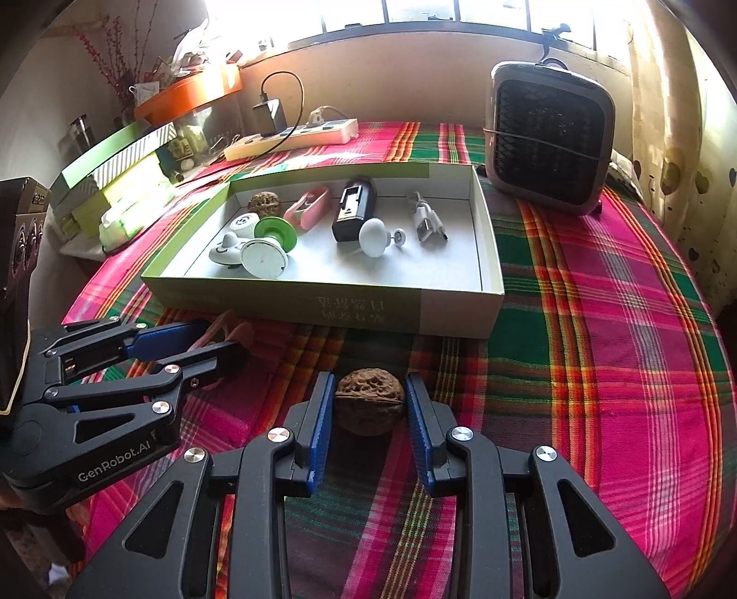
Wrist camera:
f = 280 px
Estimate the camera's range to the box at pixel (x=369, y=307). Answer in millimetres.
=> 136 mm.
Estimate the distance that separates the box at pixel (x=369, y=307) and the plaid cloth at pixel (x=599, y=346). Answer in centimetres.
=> 13.8 cm.
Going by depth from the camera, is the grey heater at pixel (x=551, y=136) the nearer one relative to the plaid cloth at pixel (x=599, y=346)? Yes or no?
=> No.
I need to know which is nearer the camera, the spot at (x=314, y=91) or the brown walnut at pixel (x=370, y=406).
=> The brown walnut at pixel (x=370, y=406).
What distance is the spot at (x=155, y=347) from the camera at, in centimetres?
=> 12.9 cm.
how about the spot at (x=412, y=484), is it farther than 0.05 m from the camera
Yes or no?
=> Yes.
